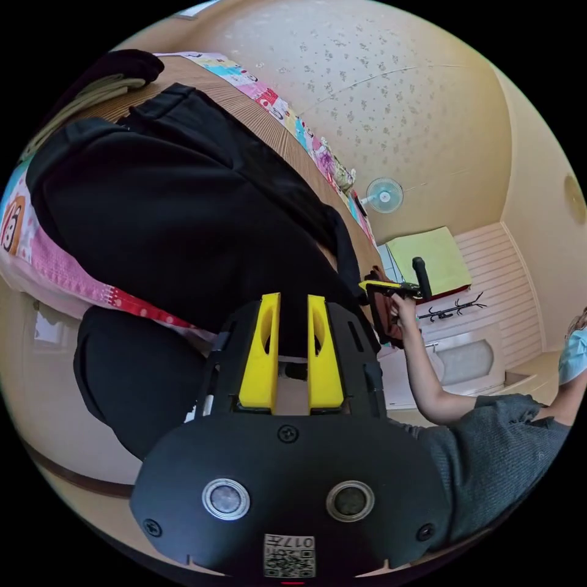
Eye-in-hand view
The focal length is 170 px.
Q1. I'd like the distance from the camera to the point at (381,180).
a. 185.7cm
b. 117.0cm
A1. b.

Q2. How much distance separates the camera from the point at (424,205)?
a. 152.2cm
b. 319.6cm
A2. a.

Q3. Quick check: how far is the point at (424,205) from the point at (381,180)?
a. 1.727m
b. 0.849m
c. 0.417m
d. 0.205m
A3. b.

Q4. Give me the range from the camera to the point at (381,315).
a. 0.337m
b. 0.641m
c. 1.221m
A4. b.

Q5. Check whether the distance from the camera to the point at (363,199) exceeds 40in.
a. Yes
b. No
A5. a.

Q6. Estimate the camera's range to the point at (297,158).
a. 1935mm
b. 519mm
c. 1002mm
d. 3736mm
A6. b.

